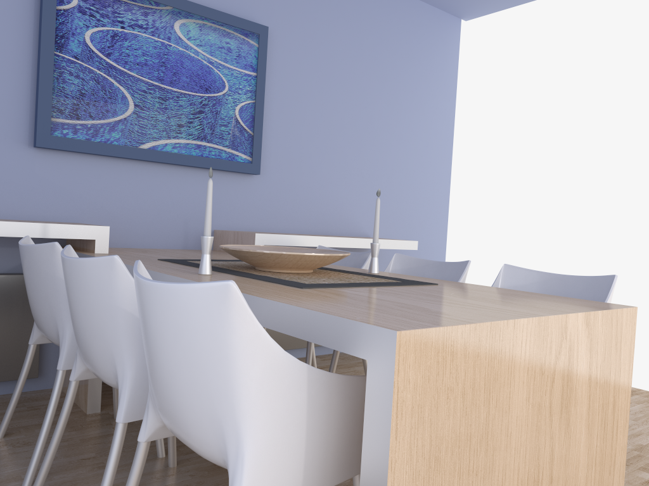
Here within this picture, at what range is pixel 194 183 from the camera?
3.25m

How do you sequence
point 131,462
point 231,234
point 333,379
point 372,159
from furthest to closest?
1. point 372,159
2. point 231,234
3. point 131,462
4. point 333,379

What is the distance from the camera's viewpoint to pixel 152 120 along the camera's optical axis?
9.85ft

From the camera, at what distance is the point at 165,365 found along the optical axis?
109 cm

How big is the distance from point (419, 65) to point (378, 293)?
10.7ft

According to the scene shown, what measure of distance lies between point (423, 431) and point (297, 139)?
9.41ft

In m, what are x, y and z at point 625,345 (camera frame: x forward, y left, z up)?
(1.58, -0.85, -0.29)

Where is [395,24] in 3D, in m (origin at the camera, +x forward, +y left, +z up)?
(4.21, -0.53, 1.63)

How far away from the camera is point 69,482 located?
73.1 inches

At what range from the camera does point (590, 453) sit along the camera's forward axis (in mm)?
1485

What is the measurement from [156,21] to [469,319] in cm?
255

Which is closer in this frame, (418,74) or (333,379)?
(333,379)

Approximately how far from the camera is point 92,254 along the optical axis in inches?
93.9

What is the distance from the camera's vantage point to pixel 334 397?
1.11 meters

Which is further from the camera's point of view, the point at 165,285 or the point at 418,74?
the point at 418,74

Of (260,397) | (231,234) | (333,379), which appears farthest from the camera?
(231,234)

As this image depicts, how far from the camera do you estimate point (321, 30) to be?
12.4ft

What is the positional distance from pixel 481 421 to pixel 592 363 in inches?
18.8

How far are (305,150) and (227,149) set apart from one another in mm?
631

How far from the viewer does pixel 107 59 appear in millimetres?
2840

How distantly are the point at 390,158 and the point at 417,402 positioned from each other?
3372 mm

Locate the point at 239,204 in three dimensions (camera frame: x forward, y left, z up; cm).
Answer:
(345, 52, 24)

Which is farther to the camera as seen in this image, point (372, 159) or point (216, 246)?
point (372, 159)
